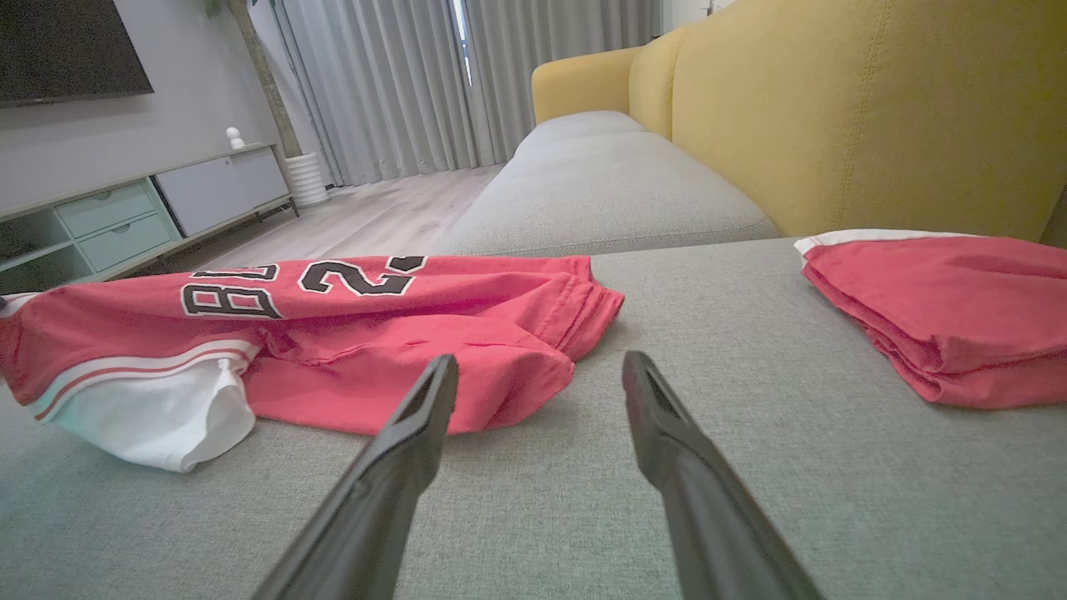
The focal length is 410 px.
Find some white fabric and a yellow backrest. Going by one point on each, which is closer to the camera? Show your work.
White fabric: at (168, 419), depth ≈ 25.5 cm
Yellow backrest: at (872, 111), depth ≈ 46.3 cm
Compare the depths: 25.5 < 46.3
Closer: white fabric
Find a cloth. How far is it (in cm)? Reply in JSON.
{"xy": [127, 352], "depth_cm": 26.3}
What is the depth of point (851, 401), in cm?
21.6
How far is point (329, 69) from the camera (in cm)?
333.5
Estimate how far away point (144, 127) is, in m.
2.144
